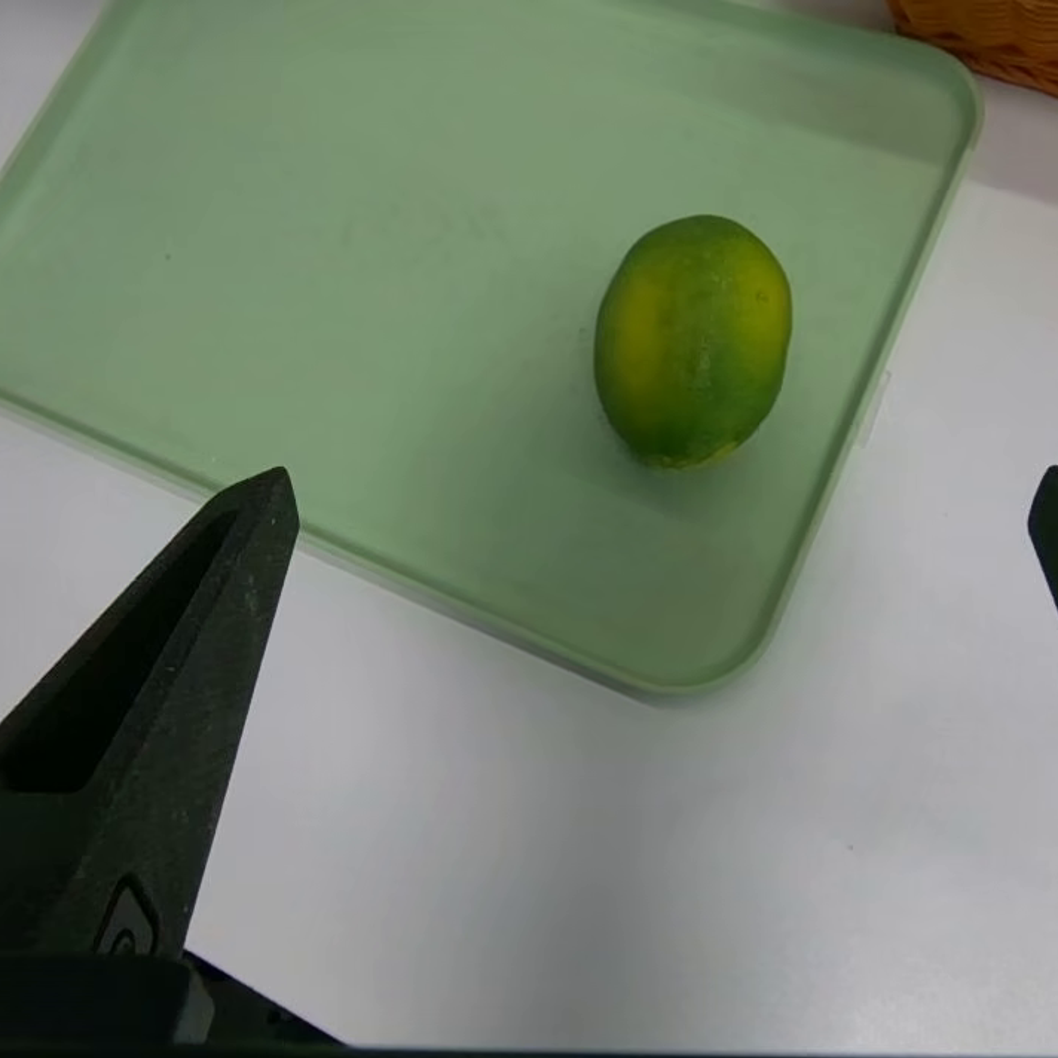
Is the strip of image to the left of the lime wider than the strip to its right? Yes
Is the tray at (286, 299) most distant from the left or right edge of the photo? Right
